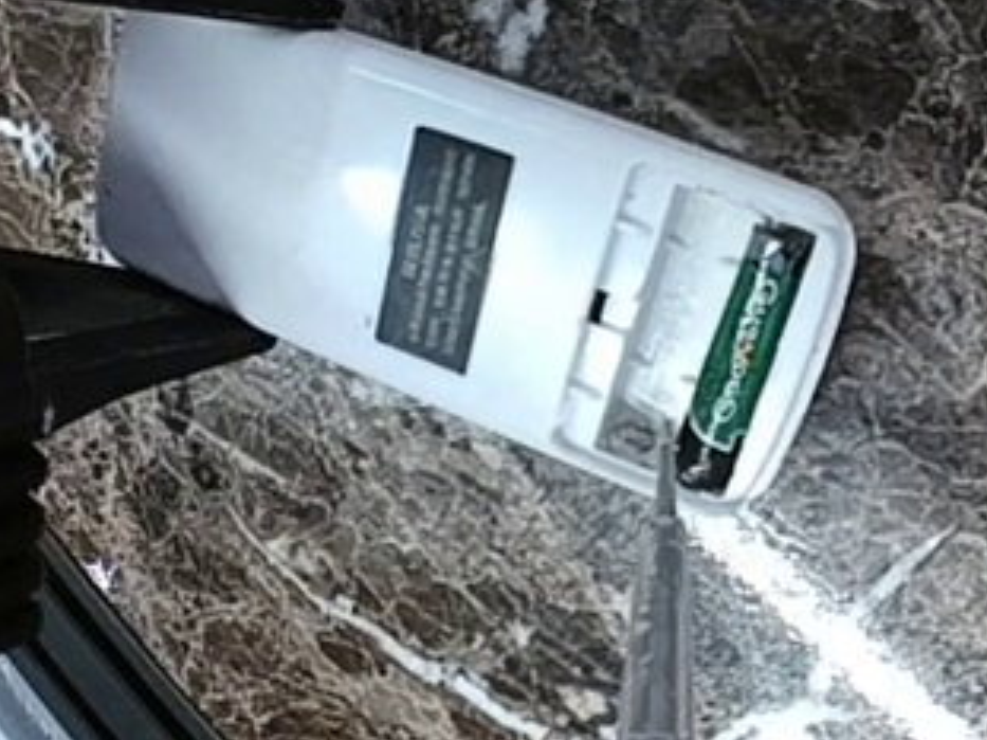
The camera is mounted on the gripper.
The estimated depth of the black label at (458, 182) from the camera is 16.4 cm.
The battery at (775, 262) sits 16.0 cm from the camera.
Measured along its longest side, the black label at (458, 182) is about 3.6 cm.
Measured in 3D, the distance from the battery at (775, 262) to the black label at (458, 182) is 5.0 cm.
